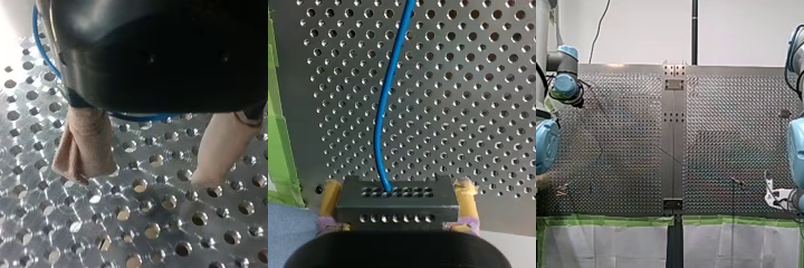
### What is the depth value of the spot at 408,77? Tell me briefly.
Somewhere near 357 mm.

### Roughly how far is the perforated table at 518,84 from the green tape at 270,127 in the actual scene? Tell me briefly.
Somewhere around 297 mm.

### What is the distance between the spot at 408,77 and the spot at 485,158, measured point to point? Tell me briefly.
Just about 130 mm.

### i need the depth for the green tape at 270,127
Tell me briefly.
About 424 mm from the camera.

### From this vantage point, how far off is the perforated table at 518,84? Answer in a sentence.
It's about 340 mm away.

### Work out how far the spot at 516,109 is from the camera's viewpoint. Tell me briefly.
Close to 355 mm.

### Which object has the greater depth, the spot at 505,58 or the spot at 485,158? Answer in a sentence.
The spot at 485,158 is further away.

